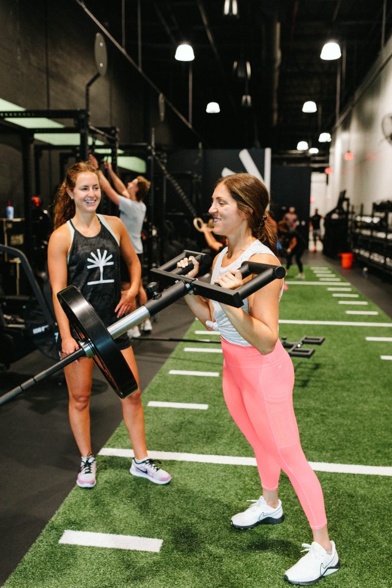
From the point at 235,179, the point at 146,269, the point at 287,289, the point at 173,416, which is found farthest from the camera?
the point at 287,289

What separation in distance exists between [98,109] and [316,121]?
14737mm

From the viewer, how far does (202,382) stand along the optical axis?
3869 mm

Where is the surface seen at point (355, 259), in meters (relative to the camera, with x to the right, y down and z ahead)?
(4.35, -0.95, 13.22)

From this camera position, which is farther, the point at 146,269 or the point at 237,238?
the point at 146,269

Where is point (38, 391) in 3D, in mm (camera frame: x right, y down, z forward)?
(-1170, 725, 3594)

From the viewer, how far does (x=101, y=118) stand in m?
9.09

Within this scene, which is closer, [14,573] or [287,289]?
[14,573]

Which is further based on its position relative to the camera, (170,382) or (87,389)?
(170,382)

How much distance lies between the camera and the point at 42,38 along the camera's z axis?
636 centimetres

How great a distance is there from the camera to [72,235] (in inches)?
84.4

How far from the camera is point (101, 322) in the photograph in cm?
111

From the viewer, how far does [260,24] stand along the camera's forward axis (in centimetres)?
916

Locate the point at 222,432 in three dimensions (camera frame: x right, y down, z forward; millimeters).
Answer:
(165, 847, 2963)

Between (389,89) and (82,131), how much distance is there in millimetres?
7845

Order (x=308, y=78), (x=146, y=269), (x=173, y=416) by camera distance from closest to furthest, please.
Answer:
(x=173, y=416), (x=146, y=269), (x=308, y=78)

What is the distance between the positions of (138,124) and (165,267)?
36.2 ft

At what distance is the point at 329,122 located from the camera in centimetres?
2130

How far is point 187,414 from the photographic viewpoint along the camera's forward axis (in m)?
3.23

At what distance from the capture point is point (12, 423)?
3.10 m

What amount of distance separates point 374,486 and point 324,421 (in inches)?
30.0

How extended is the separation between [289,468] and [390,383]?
8.18 feet

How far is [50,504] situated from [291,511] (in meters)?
1.10
